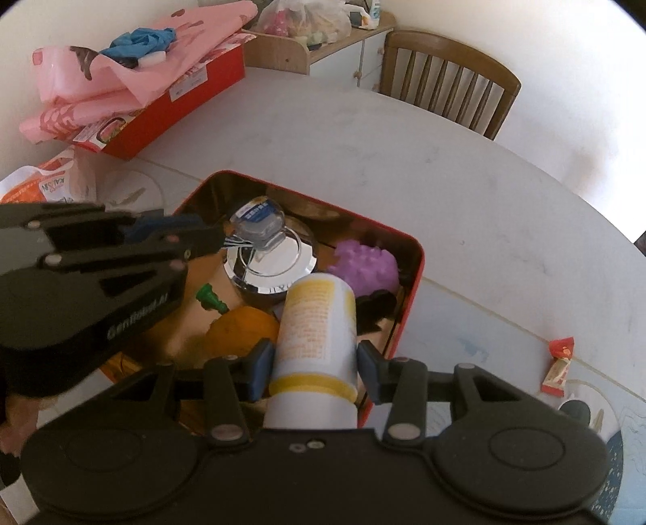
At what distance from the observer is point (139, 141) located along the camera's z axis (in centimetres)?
33.8

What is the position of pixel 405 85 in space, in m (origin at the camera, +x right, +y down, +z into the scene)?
(0.305, -0.654, 0.852)

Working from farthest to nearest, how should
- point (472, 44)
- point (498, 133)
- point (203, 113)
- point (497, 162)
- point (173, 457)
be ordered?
point (498, 133) > point (472, 44) > point (203, 113) > point (497, 162) > point (173, 457)

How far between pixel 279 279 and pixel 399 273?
88 mm

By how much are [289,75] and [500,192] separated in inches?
16.17

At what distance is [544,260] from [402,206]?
0.186 metres

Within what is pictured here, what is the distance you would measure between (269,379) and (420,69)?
3.467 ft

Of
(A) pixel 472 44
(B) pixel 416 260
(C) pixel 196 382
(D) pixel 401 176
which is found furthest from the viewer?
(A) pixel 472 44

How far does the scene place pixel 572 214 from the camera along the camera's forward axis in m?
0.320

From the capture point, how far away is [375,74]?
0.797m

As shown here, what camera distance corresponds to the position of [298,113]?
1.277ft

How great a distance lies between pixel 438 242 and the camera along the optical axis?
0.922 feet

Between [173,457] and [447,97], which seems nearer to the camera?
[173,457]

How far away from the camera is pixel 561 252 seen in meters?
0.284

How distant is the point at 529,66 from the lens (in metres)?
0.600

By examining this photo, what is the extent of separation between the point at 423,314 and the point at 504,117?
87.7cm

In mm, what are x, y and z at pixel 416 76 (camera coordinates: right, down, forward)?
(337, -675, 814)

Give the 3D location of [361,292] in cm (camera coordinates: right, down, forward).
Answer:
(3.0, 1.1, 20.0)

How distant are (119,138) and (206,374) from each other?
38.7cm

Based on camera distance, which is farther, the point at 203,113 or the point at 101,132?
the point at 203,113

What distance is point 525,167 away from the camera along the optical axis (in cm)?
36.0

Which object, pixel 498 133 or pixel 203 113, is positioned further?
pixel 498 133

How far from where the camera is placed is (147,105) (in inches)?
8.53
